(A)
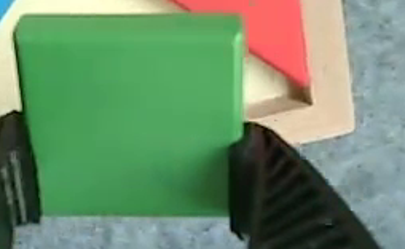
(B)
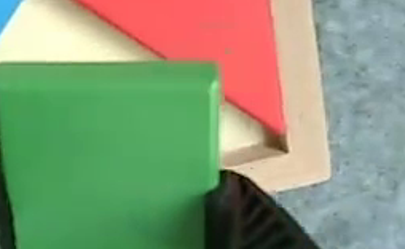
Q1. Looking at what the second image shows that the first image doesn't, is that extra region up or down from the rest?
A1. up

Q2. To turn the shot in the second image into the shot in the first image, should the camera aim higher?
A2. no

